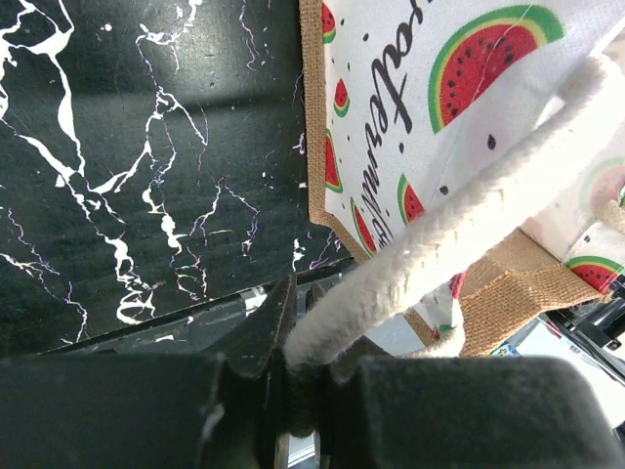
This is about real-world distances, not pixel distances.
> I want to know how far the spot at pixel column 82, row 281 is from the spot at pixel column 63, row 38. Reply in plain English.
Between the spot at pixel column 82, row 281 and the spot at pixel column 63, row 38, the distance is 15.0 cm.
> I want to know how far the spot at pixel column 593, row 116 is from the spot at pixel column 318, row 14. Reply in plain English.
Between the spot at pixel column 593, row 116 and the spot at pixel column 318, row 14, the distance is 16.9 cm.
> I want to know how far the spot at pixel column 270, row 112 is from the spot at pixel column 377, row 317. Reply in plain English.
Between the spot at pixel column 270, row 112 and the spot at pixel column 377, row 317, the distance is 19.0 cm.
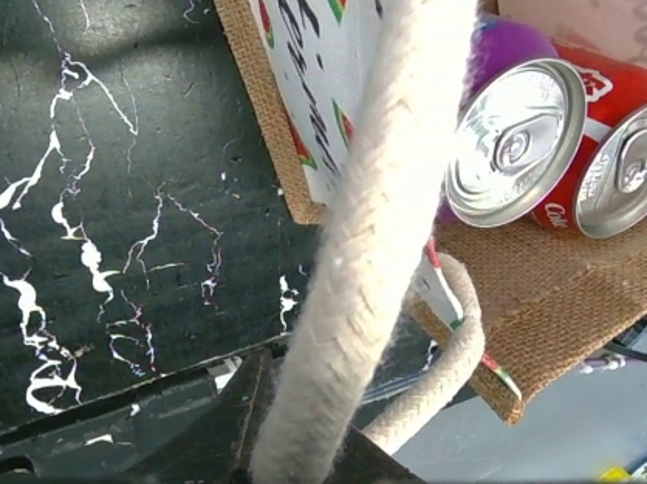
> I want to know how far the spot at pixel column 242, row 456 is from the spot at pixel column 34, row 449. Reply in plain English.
Between the spot at pixel column 242, row 456 and the spot at pixel column 34, row 449, the distance is 28.8 cm.
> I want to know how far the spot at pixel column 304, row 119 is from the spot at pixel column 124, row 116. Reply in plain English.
Between the spot at pixel column 304, row 119 and the spot at pixel column 124, row 116, the distance is 7.3 cm.
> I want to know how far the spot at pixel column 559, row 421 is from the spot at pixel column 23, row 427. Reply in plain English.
Between the spot at pixel column 559, row 421 and the spot at pixel column 23, row 427, the distance is 52.9 cm.
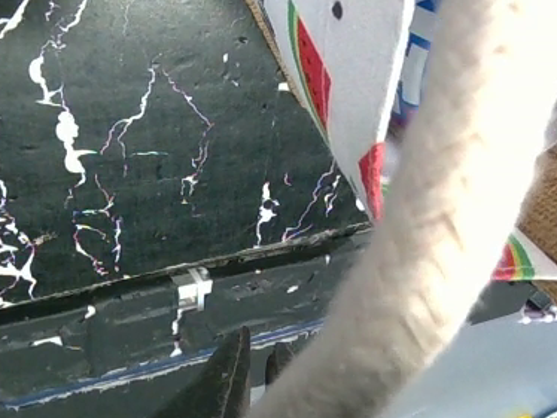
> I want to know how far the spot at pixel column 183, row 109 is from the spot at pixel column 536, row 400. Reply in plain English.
Between the spot at pixel column 183, row 109 and the spot at pixel column 536, row 400, the distance is 73.0 cm.
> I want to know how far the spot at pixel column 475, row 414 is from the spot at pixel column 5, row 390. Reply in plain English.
Between the spot at pixel column 475, row 414 and the spot at pixel column 5, row 390, the distance is 58.1 cm.
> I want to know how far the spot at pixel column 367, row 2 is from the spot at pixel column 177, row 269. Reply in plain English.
Between the spot at pixel column 367, row 2 and the spot at pixel column 177, row 269, the distance is 23.8 cm.
